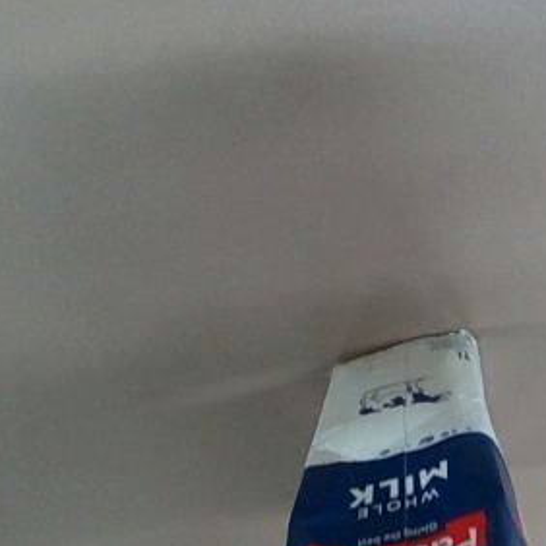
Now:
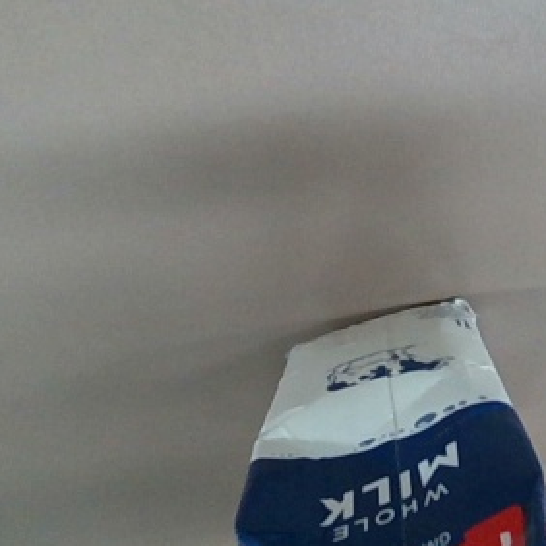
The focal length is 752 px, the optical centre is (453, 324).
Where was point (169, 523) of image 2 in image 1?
[227, 501]
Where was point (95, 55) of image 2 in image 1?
[179, 141]
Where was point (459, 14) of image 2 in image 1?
[470, 114]
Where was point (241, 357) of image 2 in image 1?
[289, 373]
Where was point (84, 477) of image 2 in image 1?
[160, 464]
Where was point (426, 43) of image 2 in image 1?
[443, 136]
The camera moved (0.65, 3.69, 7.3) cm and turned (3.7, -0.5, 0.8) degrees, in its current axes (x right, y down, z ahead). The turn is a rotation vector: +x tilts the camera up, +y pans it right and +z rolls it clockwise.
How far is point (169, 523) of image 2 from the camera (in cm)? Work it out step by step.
Match in image 1: (227, 501)
Lens distortion: small
Corrected for the turn = (227, 501) rotated by (-3.7, 0.5, -0.8) degrees = (233, 556)
Shift in x = 233 - 169 = 64 px
Pixels from centre = 233 - 453 = -220 px
Depth = (focal length * move right - pixels from centre * move ahead) / shift = (752 * 0.65 - (-220) * 7.3) / 64 = (488.8 - (-1606)) / 64 = 2094.8 / 64 = 32.7 cm
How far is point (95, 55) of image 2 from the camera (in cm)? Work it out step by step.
Match in image 1: (179, 141)
Lens distortion: small
Corrected for the turn = (179, 141) rotated by (-3.7, 0.5, -0.8) degrees = (188, 196)
Shift in y = 196 - 55 = 141 px
Pixels from centre = 196 - 324 = -128 px
Depth = (focal length * move down - pixels from centre * move ahead) / shift = (752 * 3.69 - (-128) * 7.3) / 141 = (2774.88 - (-934.4)) / 141 = 3709.28 / 141 = 26.3 cm
